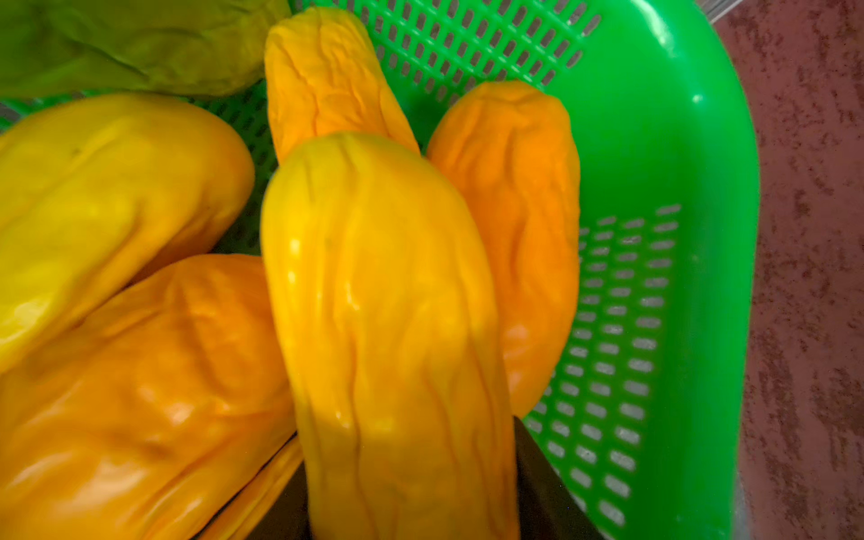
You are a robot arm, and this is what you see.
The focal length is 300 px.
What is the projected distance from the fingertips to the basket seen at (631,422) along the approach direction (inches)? 0.3 inches along the approach axis.
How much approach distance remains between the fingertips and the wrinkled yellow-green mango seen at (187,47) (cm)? That'd be 6.3 centimeters.
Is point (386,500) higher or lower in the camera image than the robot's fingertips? In the camera image, point (386,500) appears lower than the robot's fingertips.
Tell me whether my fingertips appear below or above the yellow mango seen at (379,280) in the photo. In the photo, the fingertips are below the yellow mango seen at (379,280).
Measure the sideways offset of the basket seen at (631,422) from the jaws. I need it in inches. Estimate: 2.7 inches right.
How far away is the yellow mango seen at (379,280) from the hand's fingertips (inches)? 2.3 inches in a straight line.
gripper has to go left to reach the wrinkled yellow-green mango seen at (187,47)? yes
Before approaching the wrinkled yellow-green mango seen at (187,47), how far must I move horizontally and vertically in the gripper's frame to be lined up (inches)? Move the gripper 3.3 inches left and 4.1 inches up.
